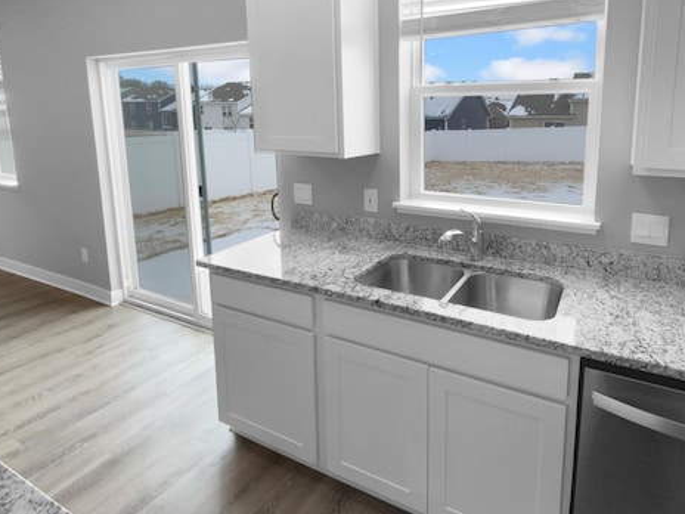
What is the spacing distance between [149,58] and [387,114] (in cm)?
211

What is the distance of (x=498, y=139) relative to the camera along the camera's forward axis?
2607 millimetres

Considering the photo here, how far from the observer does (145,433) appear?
2.88 meters

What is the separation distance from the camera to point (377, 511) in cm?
224

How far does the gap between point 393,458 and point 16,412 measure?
7.05 ft

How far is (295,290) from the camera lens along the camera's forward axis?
228 cm

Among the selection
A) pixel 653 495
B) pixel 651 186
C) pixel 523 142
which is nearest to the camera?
pixel 653 495

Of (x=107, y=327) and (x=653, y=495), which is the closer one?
(x=653, y=495)

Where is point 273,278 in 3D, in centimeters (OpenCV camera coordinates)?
(-27, 9, 231)

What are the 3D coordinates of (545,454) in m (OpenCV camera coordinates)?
(0.63, 0.61, 1.74)

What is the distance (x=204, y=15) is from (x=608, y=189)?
254 cm

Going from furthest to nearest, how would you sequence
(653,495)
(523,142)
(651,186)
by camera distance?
(523,142) → (651,186) → (653,495)

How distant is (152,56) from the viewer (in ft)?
13.3

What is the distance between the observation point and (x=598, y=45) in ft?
7.33

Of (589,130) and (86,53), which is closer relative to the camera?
(589,130)

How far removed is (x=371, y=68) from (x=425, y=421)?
5.17 feet

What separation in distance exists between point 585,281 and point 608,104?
668 millimetres

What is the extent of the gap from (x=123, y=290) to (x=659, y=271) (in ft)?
13.1

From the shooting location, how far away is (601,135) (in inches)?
86.7

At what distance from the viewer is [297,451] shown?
8.07 feet

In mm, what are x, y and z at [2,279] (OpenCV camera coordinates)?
(-3089, 219, 5527)

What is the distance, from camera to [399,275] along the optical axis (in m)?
2.58

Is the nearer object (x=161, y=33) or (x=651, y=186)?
(x=651, y=186)
